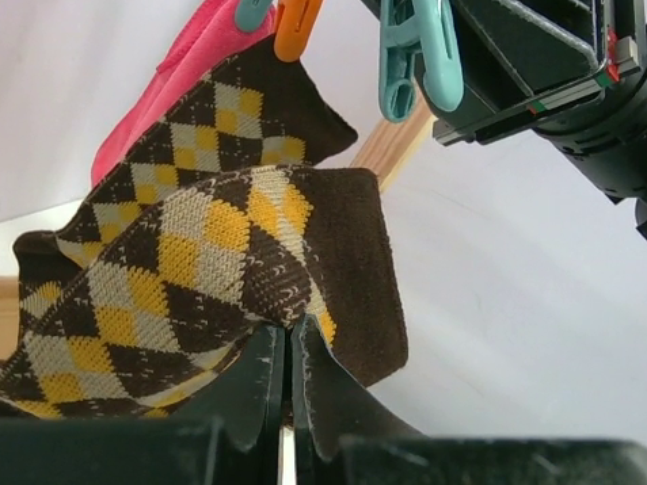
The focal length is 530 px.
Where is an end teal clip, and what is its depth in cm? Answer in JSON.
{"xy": [418, 26], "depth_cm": 15.1}
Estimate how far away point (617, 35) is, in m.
0.19
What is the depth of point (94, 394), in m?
0.16
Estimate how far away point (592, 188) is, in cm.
61.3
